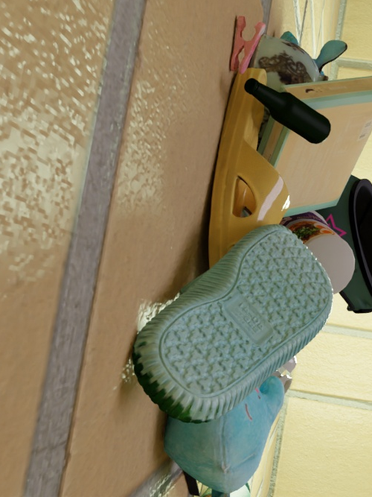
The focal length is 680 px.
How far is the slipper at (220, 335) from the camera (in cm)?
59.2
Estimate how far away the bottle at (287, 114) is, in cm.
70.8
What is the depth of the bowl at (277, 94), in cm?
88.1
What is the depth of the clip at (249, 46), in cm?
70.3
